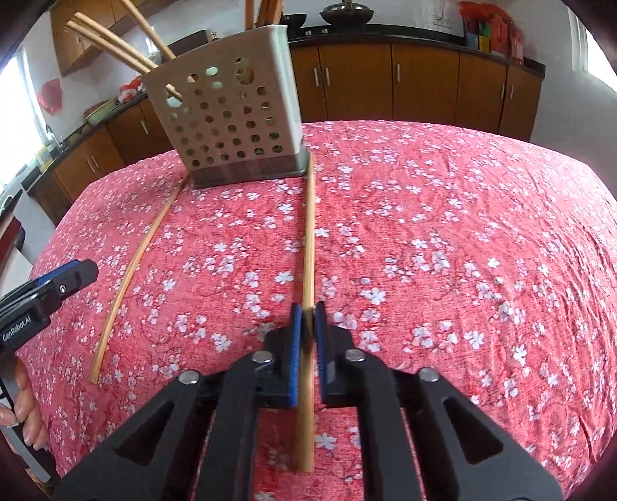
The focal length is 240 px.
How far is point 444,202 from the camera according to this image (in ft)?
0.580

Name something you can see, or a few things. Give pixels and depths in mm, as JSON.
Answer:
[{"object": "table", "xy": [462, 231], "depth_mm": 155}]

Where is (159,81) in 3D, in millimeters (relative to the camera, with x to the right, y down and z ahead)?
(-130, -148, 139)

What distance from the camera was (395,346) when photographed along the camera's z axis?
4.47 inches

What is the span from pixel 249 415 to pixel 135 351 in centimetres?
13.4

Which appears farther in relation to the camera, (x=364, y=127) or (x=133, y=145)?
(x=133, y=145)

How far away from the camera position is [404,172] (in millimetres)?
209

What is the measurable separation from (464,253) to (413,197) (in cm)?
6.7

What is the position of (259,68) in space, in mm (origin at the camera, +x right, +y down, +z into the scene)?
(-37, -139, 140)

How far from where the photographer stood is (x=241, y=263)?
16.4 cm

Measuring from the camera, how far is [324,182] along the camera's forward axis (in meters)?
0.213

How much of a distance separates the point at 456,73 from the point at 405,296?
1.496 metres

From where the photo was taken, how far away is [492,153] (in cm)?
22.6

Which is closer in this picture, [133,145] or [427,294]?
[427,294]

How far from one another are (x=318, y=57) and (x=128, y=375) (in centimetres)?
136.4

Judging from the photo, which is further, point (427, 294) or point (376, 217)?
point (376, 217)

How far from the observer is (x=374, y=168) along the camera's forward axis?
0.717 feet

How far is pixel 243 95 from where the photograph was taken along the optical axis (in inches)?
6.34
